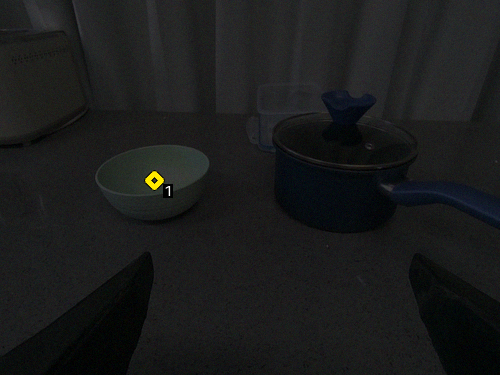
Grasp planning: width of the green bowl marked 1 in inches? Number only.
4.8
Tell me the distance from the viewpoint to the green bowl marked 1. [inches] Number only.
16.8
